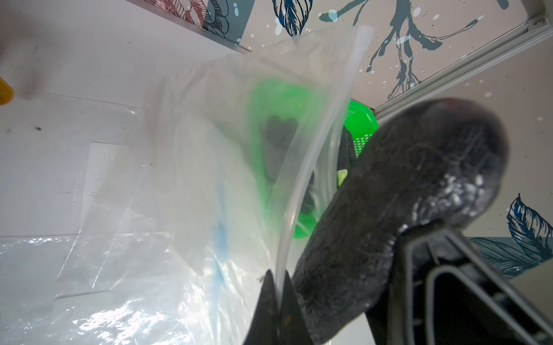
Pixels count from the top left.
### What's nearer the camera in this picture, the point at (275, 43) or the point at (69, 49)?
point at (69, 49)

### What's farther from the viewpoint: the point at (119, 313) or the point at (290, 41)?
point at (290, 41)

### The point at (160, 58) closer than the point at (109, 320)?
No

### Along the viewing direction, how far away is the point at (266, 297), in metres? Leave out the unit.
0.076

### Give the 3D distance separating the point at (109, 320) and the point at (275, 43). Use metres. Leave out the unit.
0.575

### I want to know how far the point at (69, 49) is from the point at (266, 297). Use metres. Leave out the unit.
0.433

